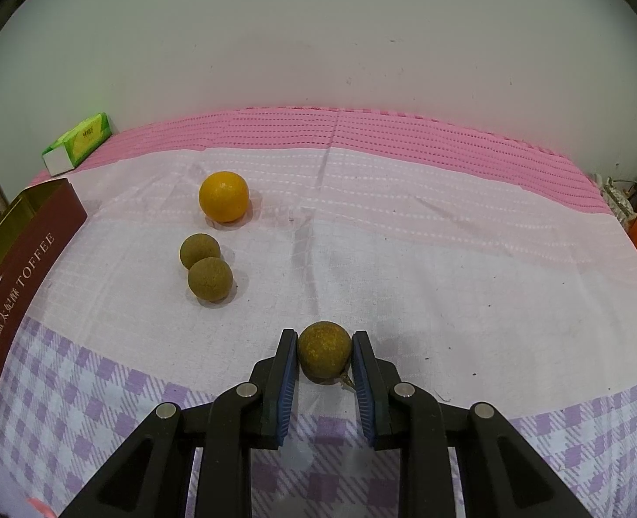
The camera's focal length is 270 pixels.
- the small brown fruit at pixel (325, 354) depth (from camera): 104 millimeters
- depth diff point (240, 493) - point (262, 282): -113 millimeters
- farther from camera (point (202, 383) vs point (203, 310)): point (203, 310)
